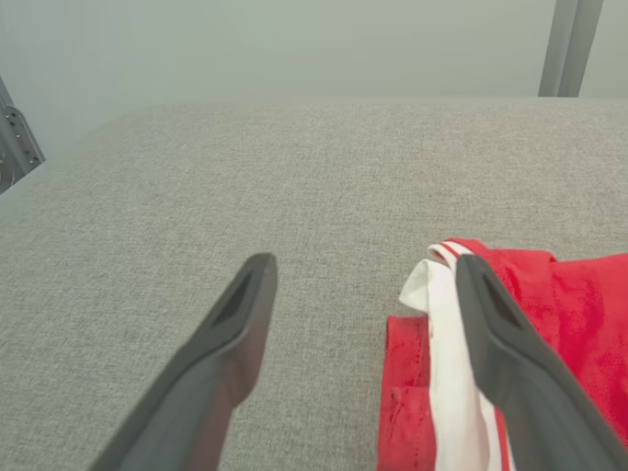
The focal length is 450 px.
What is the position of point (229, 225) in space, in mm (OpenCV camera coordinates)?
(-48, -6, 265)

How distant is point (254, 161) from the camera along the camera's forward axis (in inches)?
12.77

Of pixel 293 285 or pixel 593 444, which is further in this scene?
pixel 293 285

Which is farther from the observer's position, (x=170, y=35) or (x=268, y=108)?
(x=170, y=35)

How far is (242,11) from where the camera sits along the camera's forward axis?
0.657 m

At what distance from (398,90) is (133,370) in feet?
2.074

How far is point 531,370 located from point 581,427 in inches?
0.45

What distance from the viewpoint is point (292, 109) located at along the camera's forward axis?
1.311 ft

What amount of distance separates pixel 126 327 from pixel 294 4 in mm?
568

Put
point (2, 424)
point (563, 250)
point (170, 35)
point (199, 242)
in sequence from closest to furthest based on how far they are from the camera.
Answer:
point (2, 424) < point (563, 250) < point (199, 242) < point (170, 35)

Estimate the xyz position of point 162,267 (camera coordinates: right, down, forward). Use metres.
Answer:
(-0.079, 0.017, 0.244)

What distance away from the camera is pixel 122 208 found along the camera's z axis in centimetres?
29.4

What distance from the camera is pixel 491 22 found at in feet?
2.058

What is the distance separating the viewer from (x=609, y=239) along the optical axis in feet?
0.729

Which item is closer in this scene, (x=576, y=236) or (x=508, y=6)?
(x=576, y=236)

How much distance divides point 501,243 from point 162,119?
1.042 ft

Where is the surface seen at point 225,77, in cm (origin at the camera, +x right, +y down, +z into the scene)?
(-13.8, -25.0, 73.2)

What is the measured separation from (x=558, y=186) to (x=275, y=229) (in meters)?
0.172

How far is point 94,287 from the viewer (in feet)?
0.783

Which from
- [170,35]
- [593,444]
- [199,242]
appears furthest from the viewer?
[170,35]

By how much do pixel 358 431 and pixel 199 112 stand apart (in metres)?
0.334

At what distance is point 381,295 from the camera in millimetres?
211

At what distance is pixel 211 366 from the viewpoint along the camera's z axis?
78 mm
